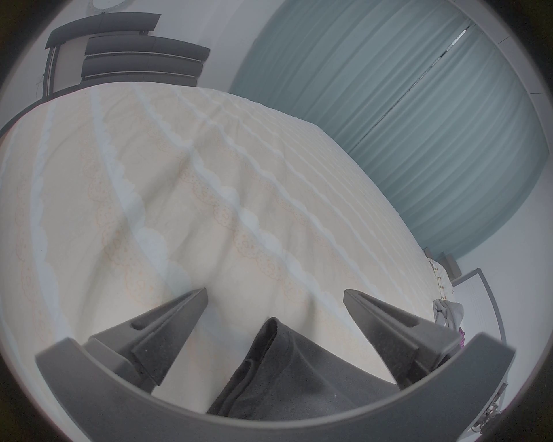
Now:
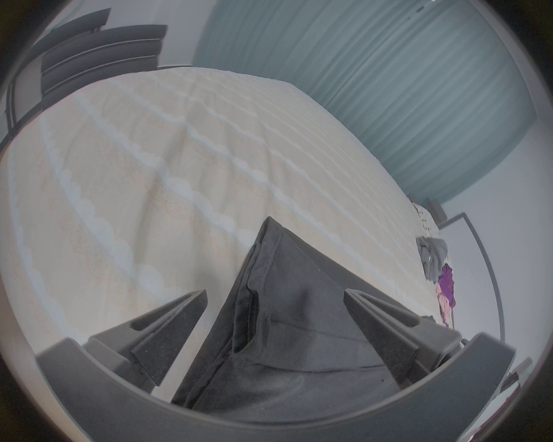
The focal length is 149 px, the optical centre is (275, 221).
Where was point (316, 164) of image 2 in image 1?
[343, 221]
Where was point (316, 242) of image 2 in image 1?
[334, 338]
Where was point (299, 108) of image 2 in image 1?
[326, 152]
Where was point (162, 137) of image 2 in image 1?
[155, 163]
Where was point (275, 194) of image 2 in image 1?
[290, 269]
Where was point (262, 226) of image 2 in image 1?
[264, 322]
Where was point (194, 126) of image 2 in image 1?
[202, 156]
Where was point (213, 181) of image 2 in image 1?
[204, 244]
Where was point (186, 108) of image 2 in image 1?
[199, 132]
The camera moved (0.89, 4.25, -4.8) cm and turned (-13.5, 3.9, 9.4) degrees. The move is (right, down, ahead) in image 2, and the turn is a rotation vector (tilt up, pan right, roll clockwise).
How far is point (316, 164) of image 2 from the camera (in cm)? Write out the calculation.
Match in image 1: (343, 221)
Lens distortion: small
Without the rotation = (343, 221) rotated by (13.5, -3.9, -9.4) degrees = (330, 175)
Disparity in x = 330 - 316 = 14 px
Pixels from centre = 330 - 275 = 55 px
Depth = (focal length * move right - pixels from centre * move ahead) / disparity = (149 * 0.89 - 55 * (-4.8)) / 14 = (132.61 - (-264)) / 14 = 396.61 / 14 = 28.3 cm
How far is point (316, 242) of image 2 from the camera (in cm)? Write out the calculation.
Match in image 1: (334, 338)
Lens distortion: too large to triangulate
Depth by eye ~ 18.3 cm
